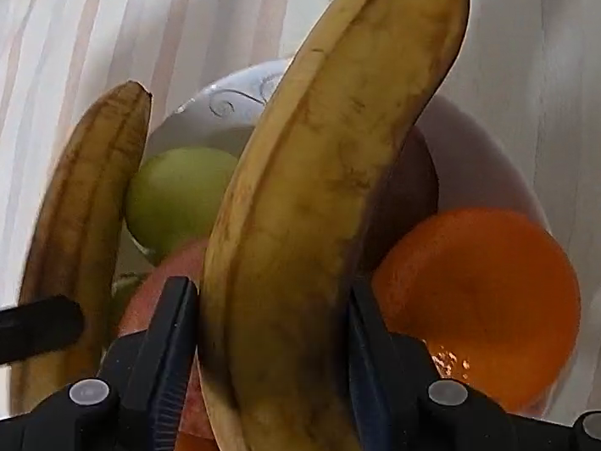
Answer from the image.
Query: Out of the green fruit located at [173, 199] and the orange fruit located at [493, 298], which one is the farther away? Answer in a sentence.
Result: The green fruit, it's more distant.
